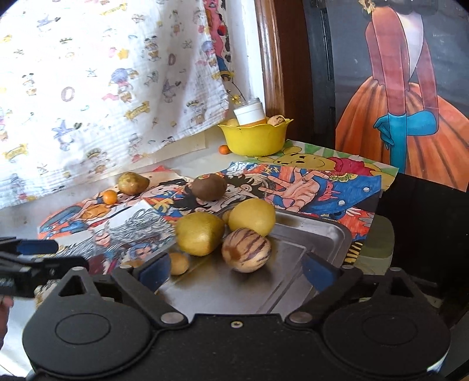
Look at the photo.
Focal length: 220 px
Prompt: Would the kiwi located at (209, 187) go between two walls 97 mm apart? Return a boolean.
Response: True

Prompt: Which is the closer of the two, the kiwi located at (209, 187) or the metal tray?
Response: The metal tray

